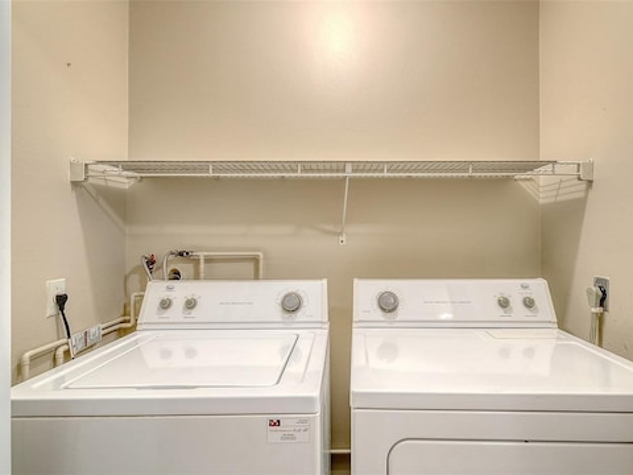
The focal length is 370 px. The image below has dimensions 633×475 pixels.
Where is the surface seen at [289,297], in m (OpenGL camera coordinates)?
(-0.10, -0.25, -1.54)

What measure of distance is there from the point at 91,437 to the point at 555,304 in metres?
1.83

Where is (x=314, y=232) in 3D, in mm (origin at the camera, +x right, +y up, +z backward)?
(-3, 23, -1888)

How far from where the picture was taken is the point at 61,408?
853 mm

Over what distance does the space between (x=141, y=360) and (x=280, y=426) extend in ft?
1.84

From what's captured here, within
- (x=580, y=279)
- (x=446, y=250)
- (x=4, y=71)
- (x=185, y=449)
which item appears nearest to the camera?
(x=4, y=71)

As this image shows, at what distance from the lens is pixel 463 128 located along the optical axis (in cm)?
182

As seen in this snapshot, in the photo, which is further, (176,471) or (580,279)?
(580,279)

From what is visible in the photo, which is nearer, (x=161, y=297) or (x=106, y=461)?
(x=106, y=461)

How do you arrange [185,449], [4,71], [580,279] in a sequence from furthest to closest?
[580,279], [185,449], [4,71]

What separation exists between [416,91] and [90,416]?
179cm

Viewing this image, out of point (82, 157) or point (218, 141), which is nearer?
point (82, 157)

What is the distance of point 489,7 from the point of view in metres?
1.80

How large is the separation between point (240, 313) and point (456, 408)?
94 centimetres

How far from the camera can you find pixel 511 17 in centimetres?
179

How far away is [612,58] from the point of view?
127 cm

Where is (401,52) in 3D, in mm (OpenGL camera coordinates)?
(430, 925, -1841)

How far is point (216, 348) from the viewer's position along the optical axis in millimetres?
1273

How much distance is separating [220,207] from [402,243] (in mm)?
929

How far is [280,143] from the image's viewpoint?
1883mm

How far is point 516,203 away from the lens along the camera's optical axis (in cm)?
181

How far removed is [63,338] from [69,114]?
0.85m

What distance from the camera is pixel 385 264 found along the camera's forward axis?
187 centimetres
